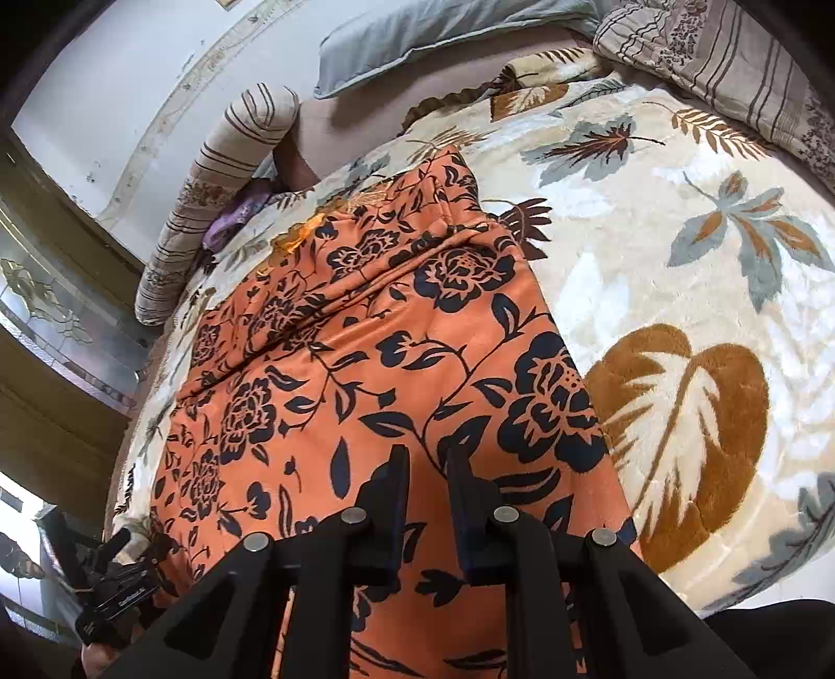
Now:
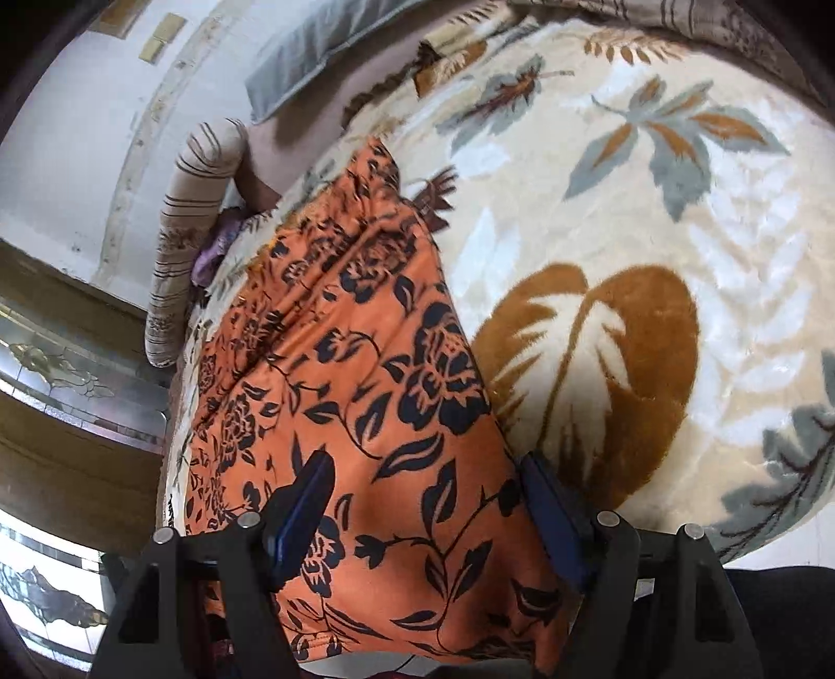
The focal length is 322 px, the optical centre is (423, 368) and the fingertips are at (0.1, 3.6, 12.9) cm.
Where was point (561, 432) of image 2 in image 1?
[666, 477]
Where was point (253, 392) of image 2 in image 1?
[281, 380]
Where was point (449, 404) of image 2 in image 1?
[570, 440]
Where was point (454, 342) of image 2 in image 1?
[574, 377]
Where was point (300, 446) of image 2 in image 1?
[348, 457]
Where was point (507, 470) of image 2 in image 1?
[627, 509]
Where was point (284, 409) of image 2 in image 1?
[323, 409]
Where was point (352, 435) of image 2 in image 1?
[431, 456]
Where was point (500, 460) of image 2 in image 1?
[620, 500]
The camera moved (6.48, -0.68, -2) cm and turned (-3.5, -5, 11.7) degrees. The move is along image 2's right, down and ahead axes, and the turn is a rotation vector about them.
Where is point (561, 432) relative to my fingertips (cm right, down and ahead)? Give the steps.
Match in image 1: (666, 477)
Lens distortion: too large to triangulate
Depth ≈ 11.3 cm
Right of the camera ≈ 5.3 cm
Down from the camera ≈ 2.5 cm
From the fingertips = (right, down, depth) - fingertips = (5.3, 2.5, 11.3) - (0.1, 3.6, 12.9) = (5.2, -1.1, -1.6) cm
Between the fingers? no
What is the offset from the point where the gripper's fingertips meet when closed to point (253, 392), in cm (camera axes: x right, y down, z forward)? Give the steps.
Match in image 1: (281, 380)
Lens distortion: too large to triangulate
Depth ≈ 25.4 cm
Right of the camera ≈ -14.9 cm
Down from the camera ≈ 2.1 cm
From the fingertips = (right, down, depth) - fingertips = (-14.9, 2.1, 25.4) - (0.1, 3.6, 12.9) = (-15.0, -1.5, 12.5) cm
Between the fingers? no
